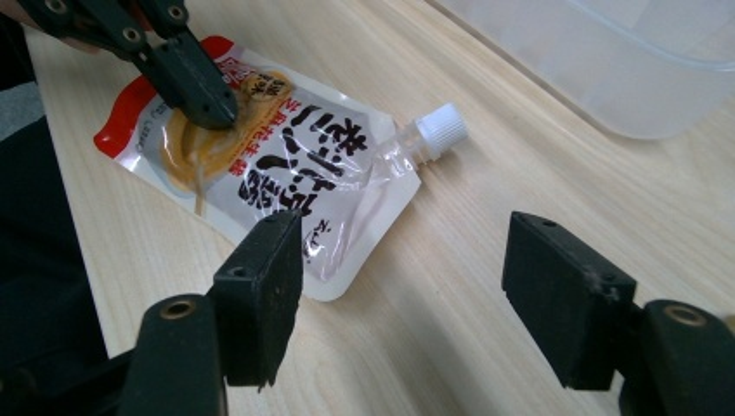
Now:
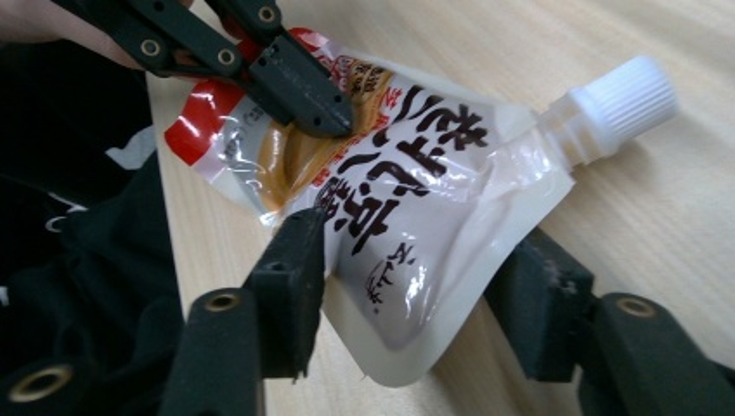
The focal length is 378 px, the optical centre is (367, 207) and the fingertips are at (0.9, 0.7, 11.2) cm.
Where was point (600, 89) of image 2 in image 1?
[430, 121]
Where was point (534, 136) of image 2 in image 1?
[396, 146]
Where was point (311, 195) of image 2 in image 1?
[231, 181]
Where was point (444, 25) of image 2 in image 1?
[338, 55]
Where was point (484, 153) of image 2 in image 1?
[365, 155]
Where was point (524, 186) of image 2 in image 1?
[393, 181]
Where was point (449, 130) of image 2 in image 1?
[341, 141]
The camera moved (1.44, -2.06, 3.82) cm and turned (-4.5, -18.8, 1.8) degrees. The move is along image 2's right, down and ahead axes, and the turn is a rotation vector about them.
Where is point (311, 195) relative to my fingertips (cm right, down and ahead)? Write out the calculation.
Match in image 1: (231, 181)
Lens distortion: small
Without the rotation = (231, 181) rotated by (4.5, 18.8, -1.8) degrees = (359, 155)
Parallax in x = 359 - 311 = 48 px
Pixels from centre = 359 - 367 = -8 px
Depth = (focal length * move right - pixels from centre * move ahead) / parallax = (378 * 1.44 - (-8) * 3.82) / 48 = (544.32 - (-30.56)) / 48 = 574.88 / 48 = 12.0 cm
Right of the camera = (x - centre x) * depth / focal length = (311 - 367) * 12.0 / 378 = -1.8 cm
Down from the camera = (y - centre y) * depth / focal length = (195 - 207) * 12.0 / 378 = -0.4 cm
From the fingertips = (right, down, depth) - fingertips = (-1.8, -0.4, 12.0) - (0.9, 0.7, 11.2) = (-2.7, -1.1, 0.8) cm
Between the fingers? maybe
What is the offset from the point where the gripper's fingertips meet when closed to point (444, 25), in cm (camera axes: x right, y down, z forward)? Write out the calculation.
Match in image 1: (338, 55)
Lens distortion: small, but the point shifts too little to triangulate reliably
Estimated depth: about 15.5 cm
Right of the camera = (x - centre x) * depth / focal length = (444 - 367) * 15.5 / 378 = 3.2 cm
Down from the camera = (y - centre y) * depth / focal length = (25 - 207) * 15.5 / 378 = -7.5 cm
From the fingertips = (right, down, depth) - fingertips = (3.2, -7.5, 15.5) - (0.9, 0.7, 11.2) = (2.3, -8.2, 4.3) cm
Between the fingers? no
